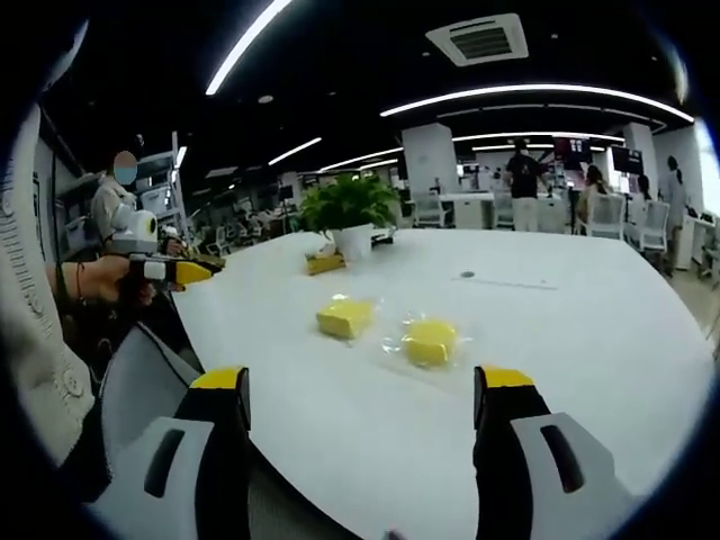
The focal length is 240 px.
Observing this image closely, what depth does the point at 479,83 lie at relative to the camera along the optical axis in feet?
8.668

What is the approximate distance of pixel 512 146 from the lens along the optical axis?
15.381 ft

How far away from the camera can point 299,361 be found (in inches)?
14.73

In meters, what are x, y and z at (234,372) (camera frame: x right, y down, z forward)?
(-0.060, 0.050, 0.093)

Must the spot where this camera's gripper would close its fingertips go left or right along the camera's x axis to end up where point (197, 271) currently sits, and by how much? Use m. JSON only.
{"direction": "left", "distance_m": 0.215}

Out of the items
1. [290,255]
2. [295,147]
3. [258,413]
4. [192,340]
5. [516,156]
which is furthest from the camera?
[295,147]

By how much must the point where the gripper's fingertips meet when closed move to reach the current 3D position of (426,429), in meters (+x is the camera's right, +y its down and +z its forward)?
(0.062, 0.129, 0.088)

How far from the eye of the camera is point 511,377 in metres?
0.085

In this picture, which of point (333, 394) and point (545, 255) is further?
point (545, 255)

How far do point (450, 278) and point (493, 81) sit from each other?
157.31 inches

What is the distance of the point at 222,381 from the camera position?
8.5 centimetres

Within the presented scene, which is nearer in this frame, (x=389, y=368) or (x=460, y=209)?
(x=389, y=368)

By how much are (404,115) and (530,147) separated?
3.361m

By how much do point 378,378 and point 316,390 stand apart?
0.298 feet

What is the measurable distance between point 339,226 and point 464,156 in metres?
5.963

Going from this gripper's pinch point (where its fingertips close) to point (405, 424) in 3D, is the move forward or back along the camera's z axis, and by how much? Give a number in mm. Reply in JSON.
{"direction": "forward", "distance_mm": 100}

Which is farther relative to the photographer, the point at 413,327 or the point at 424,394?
the point at 413,327

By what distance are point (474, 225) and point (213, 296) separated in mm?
3119

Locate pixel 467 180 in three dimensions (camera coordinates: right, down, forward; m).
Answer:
(2.546, -2.069, 5.076)

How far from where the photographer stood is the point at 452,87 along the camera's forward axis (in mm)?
2918

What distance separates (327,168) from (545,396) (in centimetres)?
620.6

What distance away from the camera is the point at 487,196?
2899mm

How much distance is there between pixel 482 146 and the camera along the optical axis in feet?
16.711

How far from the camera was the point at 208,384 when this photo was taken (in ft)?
0.266

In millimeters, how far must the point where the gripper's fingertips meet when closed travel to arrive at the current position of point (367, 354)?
260

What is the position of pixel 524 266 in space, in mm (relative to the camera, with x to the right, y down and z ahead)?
(475, -1, 577)

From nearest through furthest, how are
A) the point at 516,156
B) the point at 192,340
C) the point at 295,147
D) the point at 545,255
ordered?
the point at 192,340
the point at 545,255
the point at 516,156
the point at 295,147
